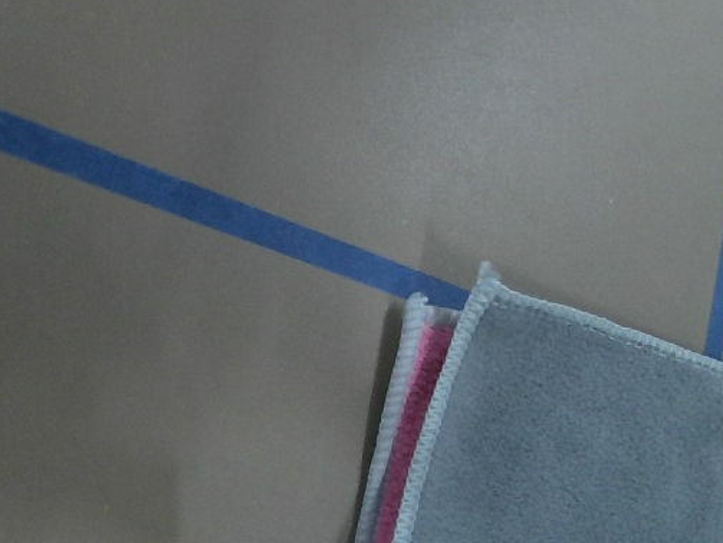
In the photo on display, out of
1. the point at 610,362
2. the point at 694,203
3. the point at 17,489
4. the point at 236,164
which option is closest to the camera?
the point at 17,489

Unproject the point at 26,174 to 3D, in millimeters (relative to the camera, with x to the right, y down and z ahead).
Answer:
(-86, -25, 175)

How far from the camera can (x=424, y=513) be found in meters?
0.202

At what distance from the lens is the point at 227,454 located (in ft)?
0.616

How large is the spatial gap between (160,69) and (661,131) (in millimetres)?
186

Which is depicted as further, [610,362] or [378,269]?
[610,362]

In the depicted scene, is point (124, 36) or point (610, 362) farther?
point (610, 362)

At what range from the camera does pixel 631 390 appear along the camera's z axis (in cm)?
23.6

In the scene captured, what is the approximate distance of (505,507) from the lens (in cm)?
21.1

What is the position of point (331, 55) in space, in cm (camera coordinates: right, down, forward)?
(-0.9, -6.7, 20.8)

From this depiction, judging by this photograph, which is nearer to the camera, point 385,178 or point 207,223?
point 207,223

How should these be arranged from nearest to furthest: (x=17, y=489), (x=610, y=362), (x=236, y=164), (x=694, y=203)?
(x=17, y=489) → (x=236, y=164) → (x=610, y=362) → (x=694, y=203)

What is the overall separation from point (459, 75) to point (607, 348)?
0.353 ft

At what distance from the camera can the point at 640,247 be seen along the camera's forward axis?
9.75 inches

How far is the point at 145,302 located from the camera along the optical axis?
183mm

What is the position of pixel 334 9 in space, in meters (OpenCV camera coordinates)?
(-0.008, -0.082, 0.210)

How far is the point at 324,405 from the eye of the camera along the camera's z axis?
0.199 meters

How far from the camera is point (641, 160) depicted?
9.90 inches

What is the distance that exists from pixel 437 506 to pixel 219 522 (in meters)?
0.065

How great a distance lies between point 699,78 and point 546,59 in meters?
0.076

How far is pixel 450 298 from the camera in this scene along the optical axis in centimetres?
21.7

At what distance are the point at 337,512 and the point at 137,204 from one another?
105 mm

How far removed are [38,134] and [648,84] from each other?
0.214m
